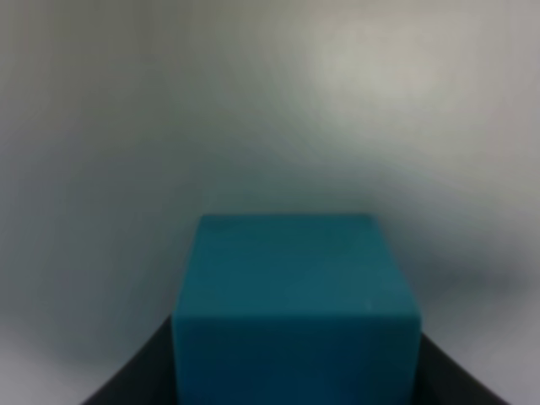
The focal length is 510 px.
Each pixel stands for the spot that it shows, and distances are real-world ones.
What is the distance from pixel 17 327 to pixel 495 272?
12.1cm

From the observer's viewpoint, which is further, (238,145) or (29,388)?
(29,388)

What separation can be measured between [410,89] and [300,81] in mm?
24

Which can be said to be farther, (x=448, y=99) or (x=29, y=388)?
(x=29, y=388)

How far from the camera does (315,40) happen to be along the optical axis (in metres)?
0.106

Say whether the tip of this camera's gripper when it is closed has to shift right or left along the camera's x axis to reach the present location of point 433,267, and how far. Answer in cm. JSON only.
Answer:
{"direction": "right", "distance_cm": 3.5}

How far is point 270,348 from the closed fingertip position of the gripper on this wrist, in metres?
0.045

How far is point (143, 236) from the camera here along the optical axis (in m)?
0.123

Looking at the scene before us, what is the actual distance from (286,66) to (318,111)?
0.039 ft

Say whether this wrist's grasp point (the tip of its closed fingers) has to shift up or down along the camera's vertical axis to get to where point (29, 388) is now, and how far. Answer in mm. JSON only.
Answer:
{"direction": "down", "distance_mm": 19}

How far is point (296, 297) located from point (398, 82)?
5.4cm

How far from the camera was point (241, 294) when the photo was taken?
0.274 feet

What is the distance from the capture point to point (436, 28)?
0.345 feet

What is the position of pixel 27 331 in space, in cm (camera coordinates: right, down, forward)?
(-6.4, 3.2, 13.3)

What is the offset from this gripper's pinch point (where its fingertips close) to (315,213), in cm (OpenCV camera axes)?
(0.6, -2.8, -0.3)

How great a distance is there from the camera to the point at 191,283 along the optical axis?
0.285ft

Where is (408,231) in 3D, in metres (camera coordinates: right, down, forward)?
(0.032, 0.006, 0.122)

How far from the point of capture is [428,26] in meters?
0.105

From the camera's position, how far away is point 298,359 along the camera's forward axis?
81 mm

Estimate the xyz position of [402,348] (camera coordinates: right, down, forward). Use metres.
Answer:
(0.020, 0.023, 0.082)

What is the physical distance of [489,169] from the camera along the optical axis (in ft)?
0.380

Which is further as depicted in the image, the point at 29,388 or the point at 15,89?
the point at 29,388

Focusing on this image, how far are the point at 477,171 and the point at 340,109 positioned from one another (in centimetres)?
3.5

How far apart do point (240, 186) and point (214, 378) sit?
48 mm

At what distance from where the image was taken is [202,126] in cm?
11.2
